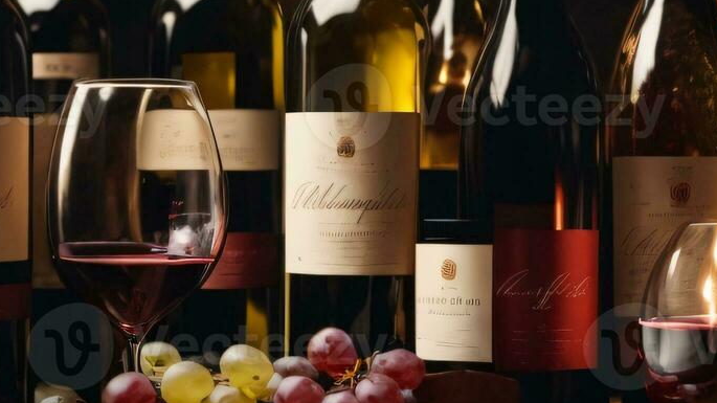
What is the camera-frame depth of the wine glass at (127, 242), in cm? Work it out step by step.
Edges: (136, 79), (136, 371)
Physical size across the line of sight ~ 17.6 cm
Size in the image = 371 - 79 = 292 px
Focal length ~ 1520 px
Depth = focal length * physical size / size in the image = 1520 * 17.6 / 292 = 91.6 cm
